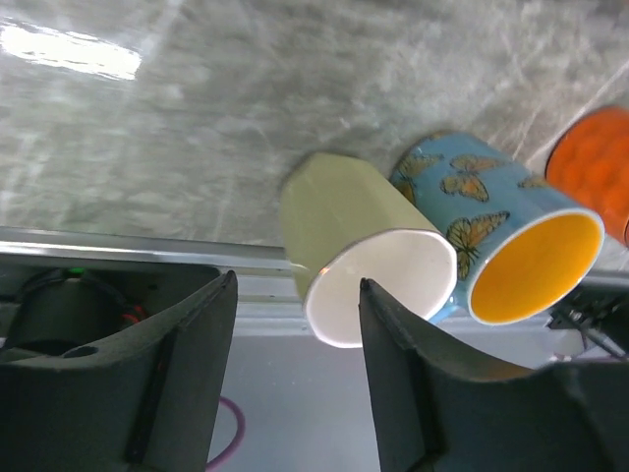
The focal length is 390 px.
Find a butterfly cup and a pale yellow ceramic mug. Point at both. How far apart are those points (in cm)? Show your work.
Butterfly cup: at (527, 243), depth ≈ 24.8 cm
Pale yellow ceramic mug: at (350, 228), depth ≈ 18.2 cm
Gap in the image plane ≈ 12.2 cm
Depth gap = 24.8 - 18.2 = 6.6 cm
Distance = √(gap in the image plane² + depth gap²) = √(12.2² + 6.6²) = 13.9 cm
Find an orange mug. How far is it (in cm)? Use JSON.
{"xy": [588, 162], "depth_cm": 28.9}
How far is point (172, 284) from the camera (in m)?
0.288
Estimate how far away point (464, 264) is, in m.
0.210
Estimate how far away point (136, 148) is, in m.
0.231
